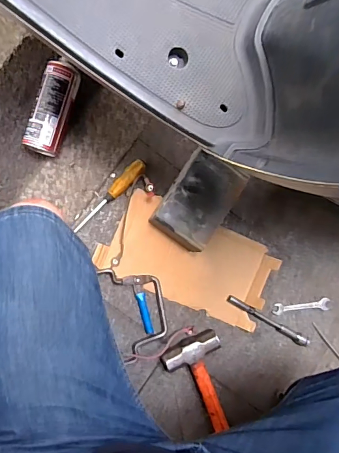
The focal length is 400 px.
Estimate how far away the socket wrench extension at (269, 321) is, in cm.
84.8
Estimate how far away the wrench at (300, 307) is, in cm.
86.9
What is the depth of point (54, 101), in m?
0.714
